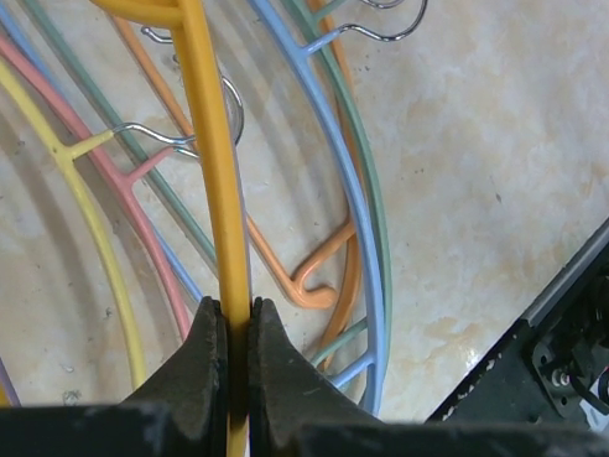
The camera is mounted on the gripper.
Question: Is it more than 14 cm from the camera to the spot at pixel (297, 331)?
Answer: yep

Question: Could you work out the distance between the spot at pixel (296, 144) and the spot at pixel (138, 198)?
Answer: 9.9 cm

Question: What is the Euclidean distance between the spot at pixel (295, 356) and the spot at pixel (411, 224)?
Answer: 26.9 cm

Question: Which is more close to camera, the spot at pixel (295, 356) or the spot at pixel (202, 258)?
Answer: the spot at pixel (295, 356)

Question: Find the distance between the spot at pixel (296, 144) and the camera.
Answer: 31.4 cm

